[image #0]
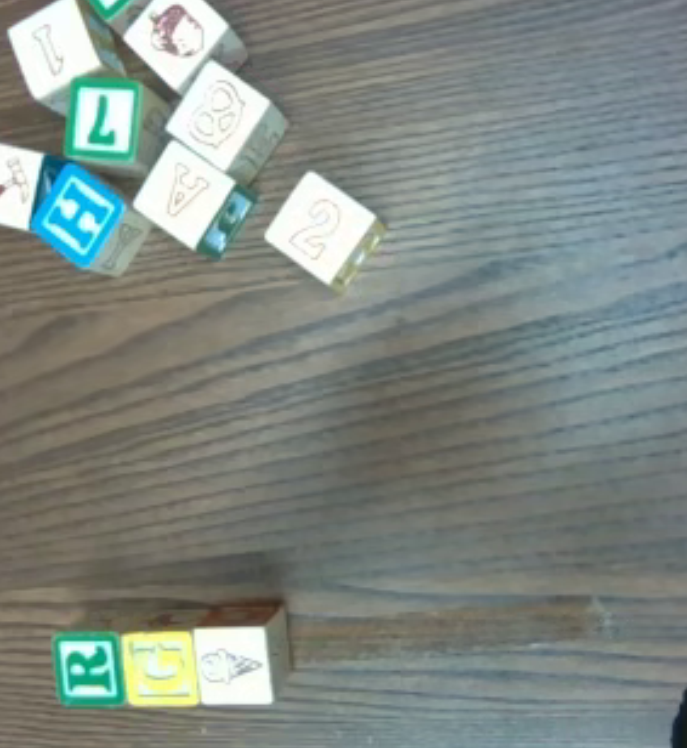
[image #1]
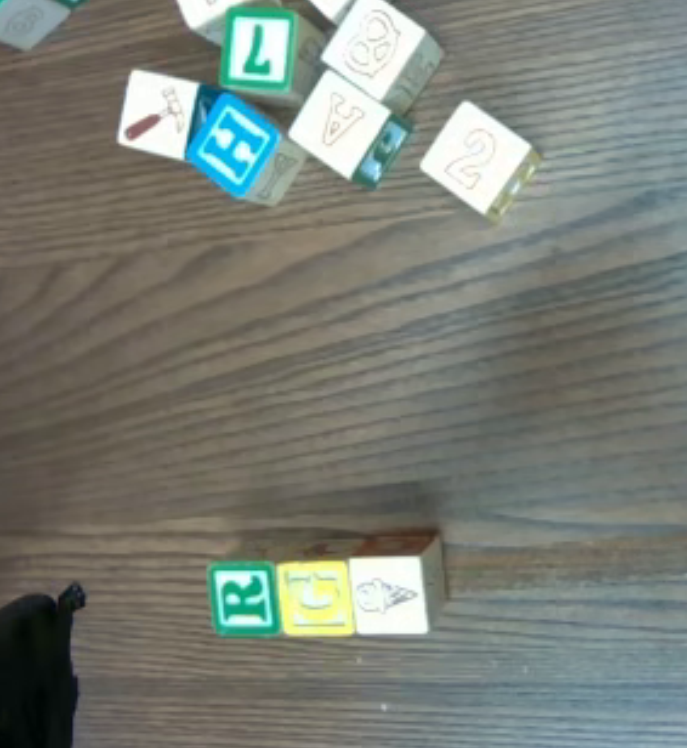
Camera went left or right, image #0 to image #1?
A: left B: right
A
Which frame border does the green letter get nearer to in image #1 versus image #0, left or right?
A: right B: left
A
